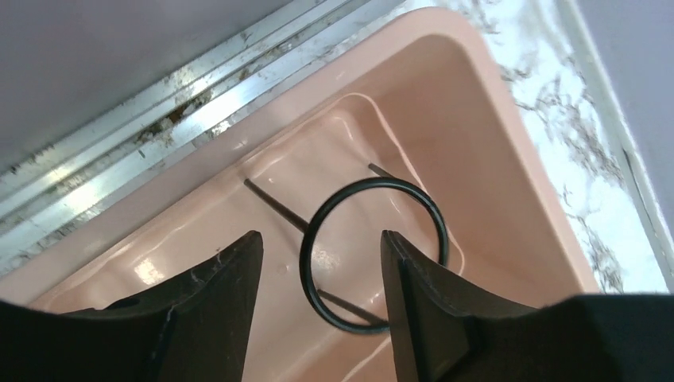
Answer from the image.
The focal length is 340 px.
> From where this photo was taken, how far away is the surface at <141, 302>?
2.9 inches
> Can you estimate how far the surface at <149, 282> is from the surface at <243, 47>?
7.8 inches
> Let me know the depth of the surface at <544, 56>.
14.1 inches
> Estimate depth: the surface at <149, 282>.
10.1 inches
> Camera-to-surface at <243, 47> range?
11.0 inches
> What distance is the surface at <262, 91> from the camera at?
11.2 inches
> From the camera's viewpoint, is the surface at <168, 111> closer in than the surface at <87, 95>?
No
